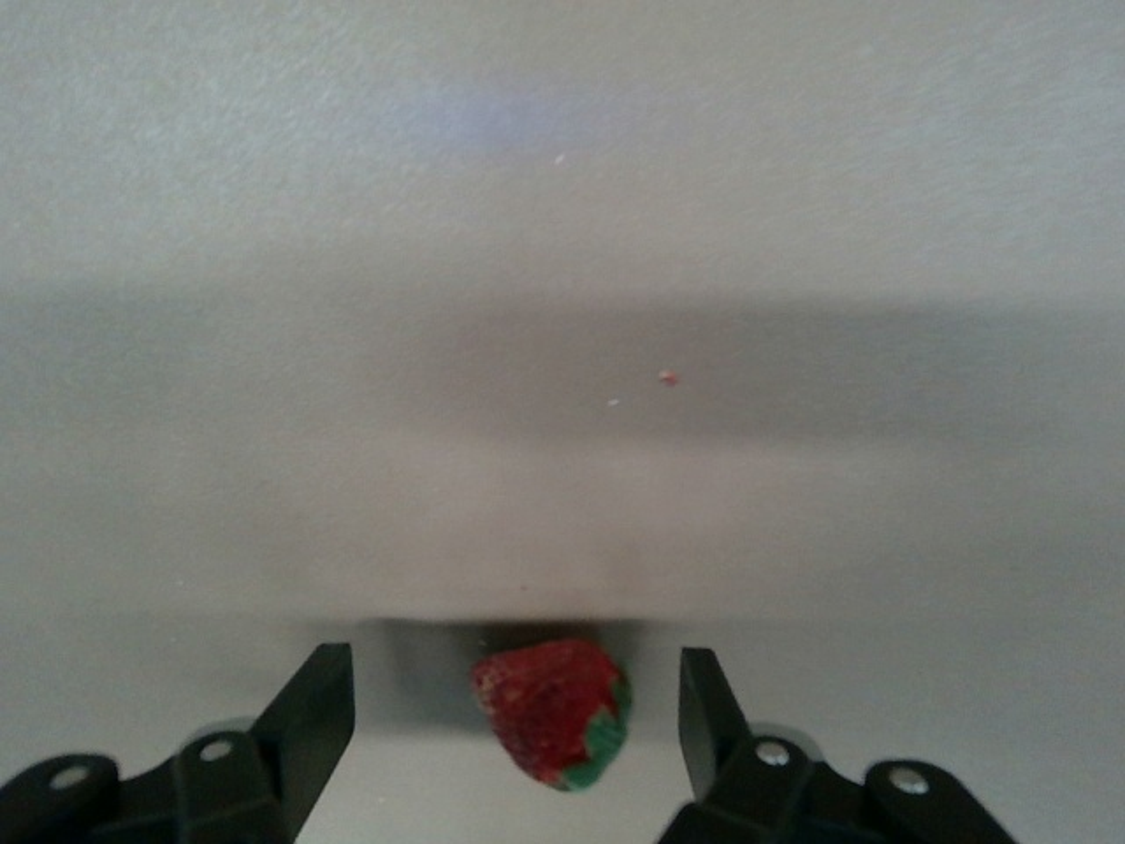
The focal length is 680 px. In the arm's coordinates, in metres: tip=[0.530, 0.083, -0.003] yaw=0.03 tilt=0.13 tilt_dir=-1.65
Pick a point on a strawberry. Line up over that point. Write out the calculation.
Strawberry: at (552, 698)
Where the gripper would land: (522, 672)
Error right in the image ≈ 0.008 m
Error up in the image ≈ 0.006 m, ignoring height (the point only appears below the landing spot because of the viewpoint)
Image right, in the arm's axes = (cos(yaw), sin(yaw)) = (cos(0.03), sin(0.03)) = (1.000, 0.030)
Image up, in the arm's axes = (-sin(yaw), cos(yaw)) = (-0.030, 1.000)
Move = error right × image right + error up × image up = 0.008 × (1.000, 0.030) + 0.006 × (-0.030, 1.000) = (0.008, 0.006) m
Target = tip + move = (0.530, 0.083) + (0.008, 0.006) = (0.538, 0.089) m
Distance to move = √(0.008² + 0.006²) = 0.010 m
Lined up before moving (within 0.02 m)? 0.010 < 0.02, so yes
